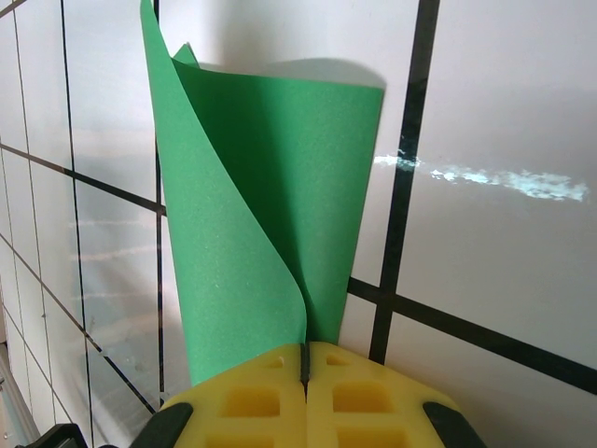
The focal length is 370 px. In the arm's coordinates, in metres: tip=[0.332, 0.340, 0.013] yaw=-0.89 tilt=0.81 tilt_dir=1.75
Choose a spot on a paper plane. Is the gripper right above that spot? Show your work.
Paper plane: pixel (252, 215)
Where the gripper would land: (315, 359)
Error right in the picture ≈ -0.009 m
Error up in the picture ≈ 0.038 m
Picture right, in the arm's axes = (cos(yaw), sin(yaw)) = (cos(-0.89), sin(-0.89)) = (0.629, -0.777)
Picture up, in the arm's axes = (-sin(yaw), cos(yaw)) = (0.777, 0.629)
Move = error right · picture right + error up · picture up = -0.009 · (0.629, -0.777) + 0.038 · (0.777, 0.629) = (0.024, 0.031) m
Target = tip + move = (0.332, 0.340) + (0.024, 0.031) = (0.356, 0.371) m
Distance to move = √(0.024² + 0.031²) = 0.039 m
Lined up (within 0.02 m)? 0.039 ≥ 0.02, so no
